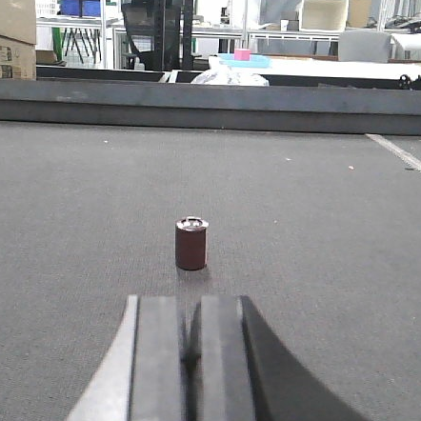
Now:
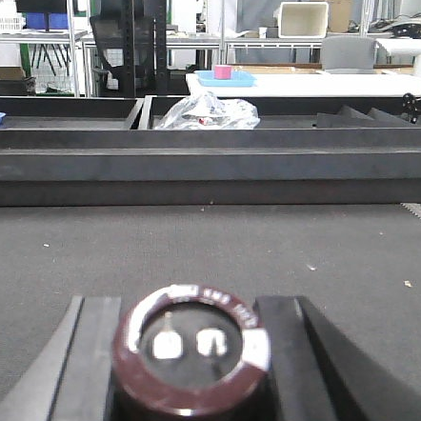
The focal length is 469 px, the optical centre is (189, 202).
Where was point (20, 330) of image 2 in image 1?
[95, 173]
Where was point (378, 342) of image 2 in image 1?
[321, 188]
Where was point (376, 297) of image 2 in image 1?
[328, 172]
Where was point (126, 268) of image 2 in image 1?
[160, 153]
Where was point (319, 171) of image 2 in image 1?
[304, 106]
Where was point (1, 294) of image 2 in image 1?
[79, 160]
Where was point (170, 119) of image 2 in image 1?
hidden
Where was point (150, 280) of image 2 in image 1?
[176, 159]
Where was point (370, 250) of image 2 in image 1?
[332, 154]
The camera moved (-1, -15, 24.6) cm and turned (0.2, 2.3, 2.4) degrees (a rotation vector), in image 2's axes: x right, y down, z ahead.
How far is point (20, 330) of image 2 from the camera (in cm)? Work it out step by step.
In image 1: (95, 173)
Lens distortion: small
Without the rotation = (95, 173) rotated by (-0.2, -2.3, -2.4) degrees = (74, 179)
Parallax in y = 179 - 330 = -151 px
Pixels from centre = 179 - 202 = -23 px
Depth = (focal length * move down - pixels from centre * move ahead) / parallax = (469 * (-15) - (-23) * 24.6) / (-151) = (-7035 - (-565.8)) / (-151) = -6469.2 / (-151) = 42.8 cm
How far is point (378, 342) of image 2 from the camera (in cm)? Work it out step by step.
In image 1: (321, 188)
Lens distortion: small
Without the rotation = (321, 188) rotated by (-0.2, -2.3, -2.4) degrees = (300, 185)
Parallax in y = 185 - 342 = -157 px
Pixels from centre = 185 - 202 = -17 px
Depth = (focal length * move down - pixels from centre * move ahead) / parallax = (469 * (-15) - (-17) * 24.6) / (-157) = (-7035 - (-418.2)) / (-157) = -6616.8 / (-157) = 42.1 cm
